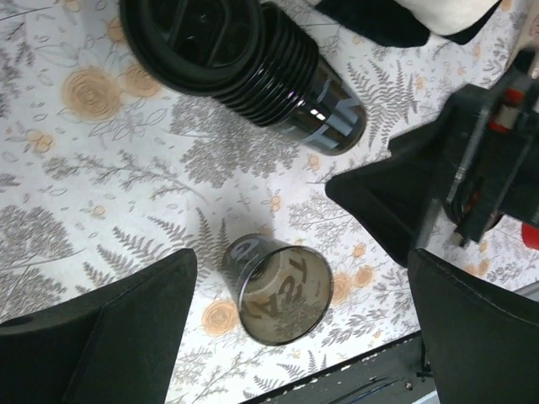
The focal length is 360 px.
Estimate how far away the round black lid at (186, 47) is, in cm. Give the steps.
True size ≈ 7.5 cm
Opposite edges: (130, 47), (261, 47)
Size in pixels = 261 - 130 = 131 px
Distance from the camera = focal length × true size / size in pixels = 360 × 7.5 / 131 = 20.6 cm
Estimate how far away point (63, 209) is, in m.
0.289
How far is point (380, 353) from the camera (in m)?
0.515
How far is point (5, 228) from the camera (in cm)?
27.2
